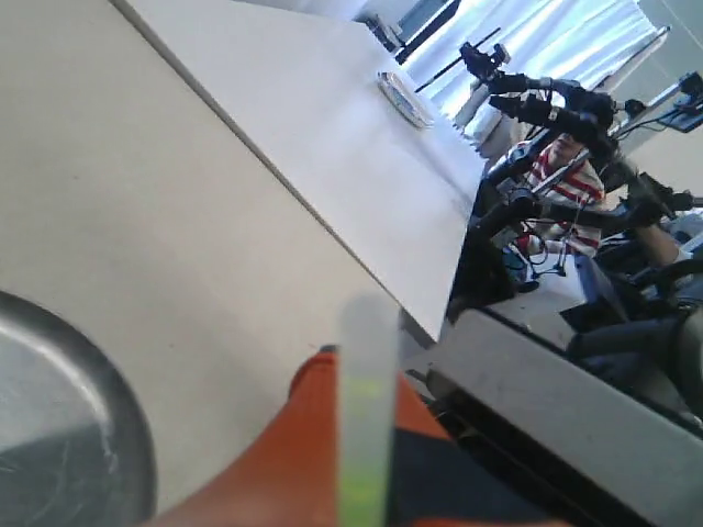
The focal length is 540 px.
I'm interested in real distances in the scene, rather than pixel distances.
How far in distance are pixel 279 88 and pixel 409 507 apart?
3.510ft

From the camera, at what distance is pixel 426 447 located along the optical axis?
0.077 meters

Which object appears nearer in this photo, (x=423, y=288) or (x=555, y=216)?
(x=423, y=288)

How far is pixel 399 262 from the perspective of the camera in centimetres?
94.7

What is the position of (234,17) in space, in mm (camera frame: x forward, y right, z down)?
(1132, -241, -462)

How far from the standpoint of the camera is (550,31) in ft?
10.538

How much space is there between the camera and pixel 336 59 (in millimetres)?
1546

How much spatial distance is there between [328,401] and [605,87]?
11.647 feet

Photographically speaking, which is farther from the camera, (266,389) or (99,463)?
(266,389)

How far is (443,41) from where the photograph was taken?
3387mm

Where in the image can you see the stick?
(364, 438)

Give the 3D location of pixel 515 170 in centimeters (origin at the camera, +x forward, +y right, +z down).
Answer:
(176.5, 53.9, -22.2)

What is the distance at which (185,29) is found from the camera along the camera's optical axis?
914 mm

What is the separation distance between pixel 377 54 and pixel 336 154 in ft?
3.562

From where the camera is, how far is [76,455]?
0.370 m

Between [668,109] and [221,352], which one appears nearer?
[221,352]

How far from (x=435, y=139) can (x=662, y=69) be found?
312.8cm

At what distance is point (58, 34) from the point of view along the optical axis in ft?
2.208
